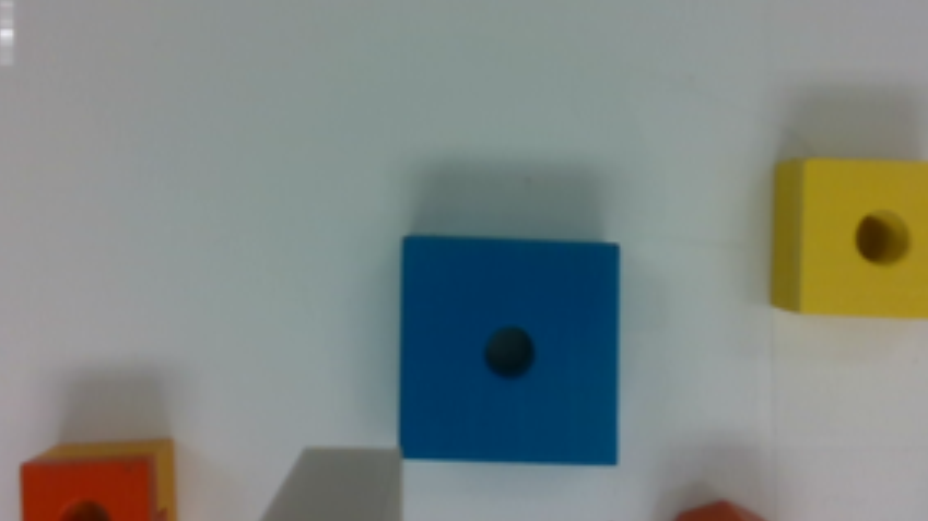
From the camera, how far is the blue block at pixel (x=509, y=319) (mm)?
Close to 317 millimeters.

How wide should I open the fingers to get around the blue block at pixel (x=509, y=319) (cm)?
Best guess: 6.7 centimeters.

